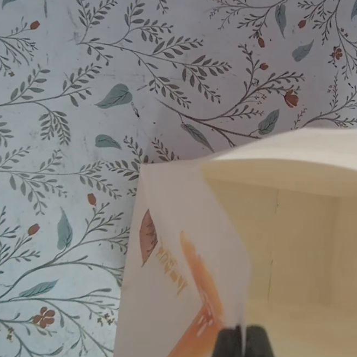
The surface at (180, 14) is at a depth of 34.9 cm.
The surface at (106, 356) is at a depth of 34.9 cm.
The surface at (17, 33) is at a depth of 33.6 cm.
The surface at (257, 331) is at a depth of 9.1 cm.
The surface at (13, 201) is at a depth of 33.9 cm.
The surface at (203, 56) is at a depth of 35.2 cm.
